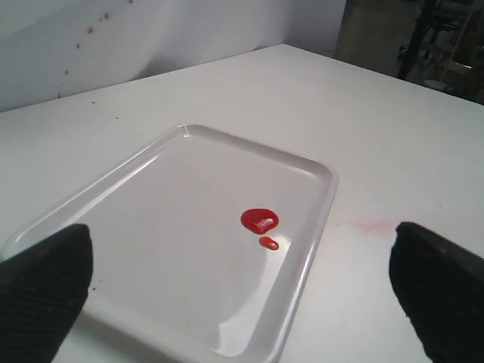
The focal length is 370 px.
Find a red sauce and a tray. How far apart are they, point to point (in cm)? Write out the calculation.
Red sauce: pixel (259, 221), depth ~ 32.6 cm
Tray: pixel (187, 283), depth ~ 25.6 cm
Offset in the image plane ~ 6.2 cm
Depth offset = 32.6 - 25.6 = 7.0 cm
Total distance = sqrt(offset in the image plane**2 + depth offset**2) = sqrt(6.2**2 + 7.0**2) = 9.4 cm
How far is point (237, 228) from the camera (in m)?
0.313
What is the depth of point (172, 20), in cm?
57.2
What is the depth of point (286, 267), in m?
0.286
